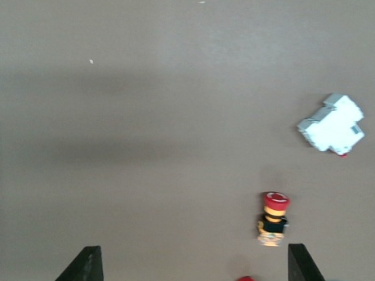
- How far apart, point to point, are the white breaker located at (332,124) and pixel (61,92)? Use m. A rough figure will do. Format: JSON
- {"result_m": 0.37}
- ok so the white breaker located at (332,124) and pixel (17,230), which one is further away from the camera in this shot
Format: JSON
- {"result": "pixel (17,230)"}
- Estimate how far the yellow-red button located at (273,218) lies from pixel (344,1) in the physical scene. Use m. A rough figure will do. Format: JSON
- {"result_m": 0.33}
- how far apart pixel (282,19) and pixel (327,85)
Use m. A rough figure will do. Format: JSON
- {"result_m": 0.12}
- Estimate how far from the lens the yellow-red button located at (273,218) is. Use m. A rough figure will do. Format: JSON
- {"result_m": 0.46}
